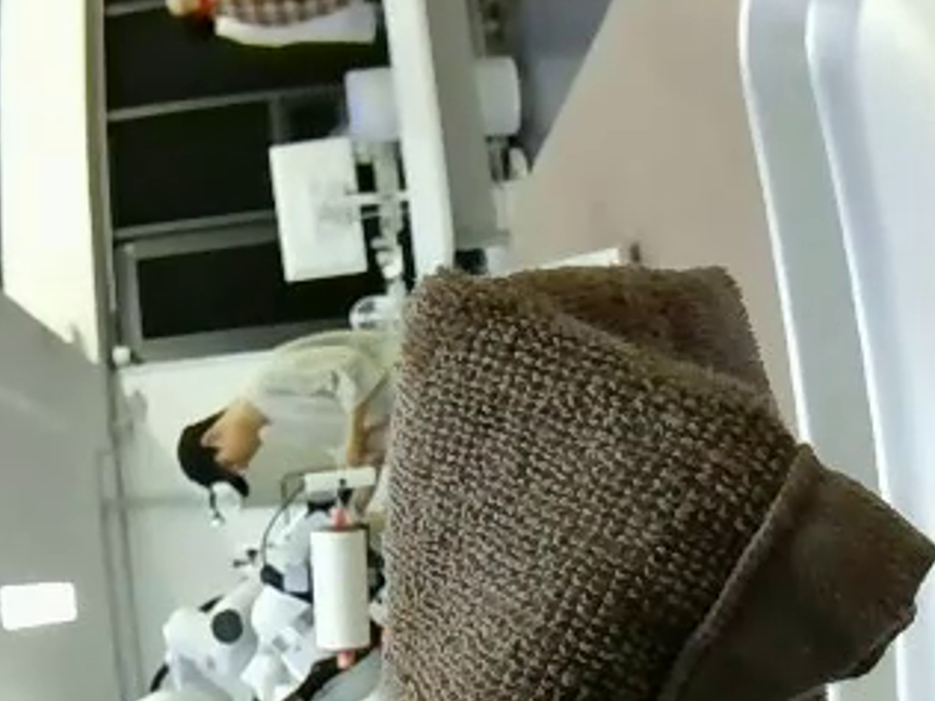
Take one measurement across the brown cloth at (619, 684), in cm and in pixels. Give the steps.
True span ≈ 4.9 cm
Edges: (395, 690), (839, 679)
Apparent span = sqrt((839 - 395)^2 + (690 - 679)^2) = 444 px
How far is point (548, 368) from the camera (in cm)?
11.2
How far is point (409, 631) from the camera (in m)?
0.117
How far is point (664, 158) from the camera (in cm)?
61.8
